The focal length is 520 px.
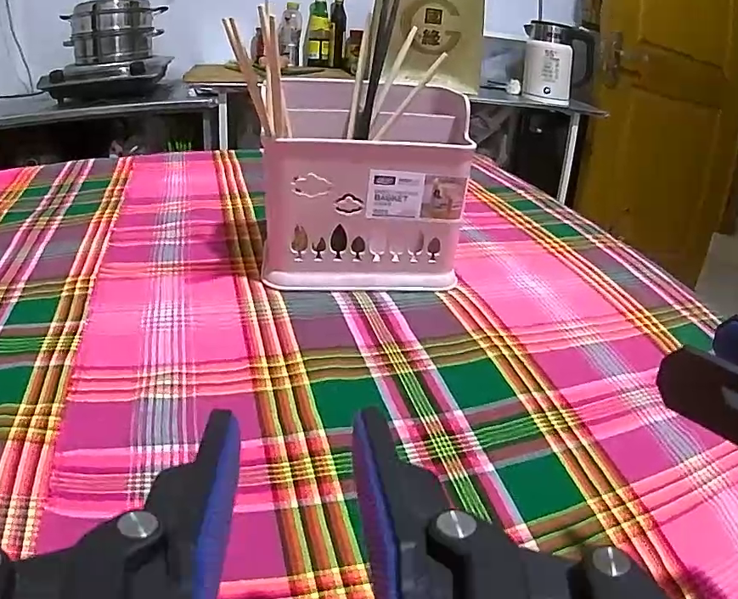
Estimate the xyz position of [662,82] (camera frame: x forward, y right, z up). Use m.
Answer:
(1.446, 1.013, 0.705)

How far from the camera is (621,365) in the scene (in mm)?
321

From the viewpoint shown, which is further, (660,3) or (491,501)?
(660,3)

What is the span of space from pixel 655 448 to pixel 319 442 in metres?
0.19

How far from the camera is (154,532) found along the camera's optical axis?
70 mm

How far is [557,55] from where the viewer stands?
49.65 inches

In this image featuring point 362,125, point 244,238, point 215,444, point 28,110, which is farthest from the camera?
point 28,110

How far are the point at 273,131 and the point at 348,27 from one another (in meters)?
1.43

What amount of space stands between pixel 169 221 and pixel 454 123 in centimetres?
27.0

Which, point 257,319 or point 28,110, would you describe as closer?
point 257,319

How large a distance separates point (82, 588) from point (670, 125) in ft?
6.41

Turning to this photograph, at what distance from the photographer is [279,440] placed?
0.796 feet

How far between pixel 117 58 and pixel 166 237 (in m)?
1.04

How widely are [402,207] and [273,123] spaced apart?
0.340ft

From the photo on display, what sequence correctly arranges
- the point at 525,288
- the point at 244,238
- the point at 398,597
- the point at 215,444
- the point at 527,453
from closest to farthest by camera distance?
the point at 398,597 < the point at 215,444 < the point at 527,453 < the point at 525,288 < the point at 244,238

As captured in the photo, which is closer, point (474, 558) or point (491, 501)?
point (474, 558)

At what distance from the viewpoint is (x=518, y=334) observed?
0.34 metres

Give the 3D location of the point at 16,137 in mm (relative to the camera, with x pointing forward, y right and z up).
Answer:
(1160, -964, 457)

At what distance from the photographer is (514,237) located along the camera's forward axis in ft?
1.59

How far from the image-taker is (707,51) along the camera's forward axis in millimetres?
1427

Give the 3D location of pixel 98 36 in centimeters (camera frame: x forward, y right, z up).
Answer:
(110.5, -68.5, 69.4)

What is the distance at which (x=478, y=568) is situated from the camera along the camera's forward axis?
0.221 ft

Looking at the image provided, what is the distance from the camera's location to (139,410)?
24.6cm
